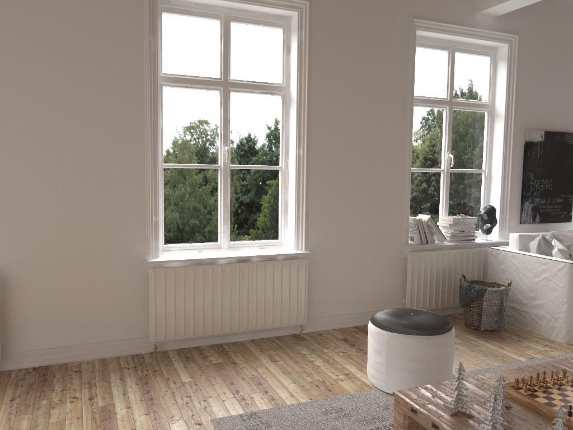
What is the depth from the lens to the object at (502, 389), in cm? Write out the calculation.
Edge pixels: (500, 375), (509, 407)
Real span across the line of sight ≈ 14.7 cm
Span in pixels = sqrt((509 - 500)^2 + (407 - 375)^2) = 33 px
Focal length ≈ 500 px
Distance = focal length * real span / span in pixels = 500 * 14.7 / 33 = 222.7 cm
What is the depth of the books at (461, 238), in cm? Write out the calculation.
Edge pixels: (446, 239), (476, 238)
Real span across the line of sight ≈ 28.1 cm
Span in pixels = sqrt((476 - 446)^2 + (239 - 238)^2) = 30 px
Distance = focal length * real span / span in pixels = 500 * 28.1 / 30 = 468.3 cm
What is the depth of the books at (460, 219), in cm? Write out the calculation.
Edge pixels: (439, 219), (476, 219)
Real span across the line of sight ≈ 34.3 cm
Span in pixels = 476 - 439 = 37 px
Distance = focal length * real span / span in pixels = 500 * 34.3 / 37 = 463.5 cm
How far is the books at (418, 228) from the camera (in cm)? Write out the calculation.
Edge pixels: (415, 217), (421, 243)
Real span across the line of sight ≈ 24.2 cm
Span in pixels = sqrt((421 - 415)^2 + (243 - 217)^2) = 27 px
Distance = focal length * real span / span in pixels = 500 * 24.2 / 27 = 448.1 cm
